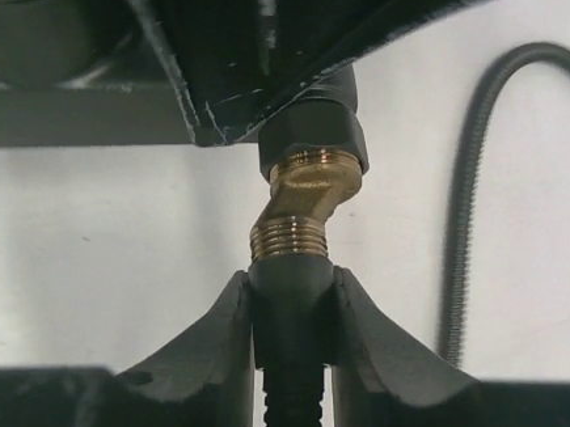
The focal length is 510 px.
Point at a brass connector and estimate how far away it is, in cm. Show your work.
Location: (313, 181)
Endpoints: (292, 252), (324, 150)
Apparent size = sqrt((324 - 292)**2 + (252 - 150)**2) = 107 px
Real size ~ 2.8 cm
Depth = focal length * real size / apparent size = 510 * 2.8 / 107 = 13.3 cm
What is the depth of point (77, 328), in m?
0.228
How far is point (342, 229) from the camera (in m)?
0.285
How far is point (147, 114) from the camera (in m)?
0.142
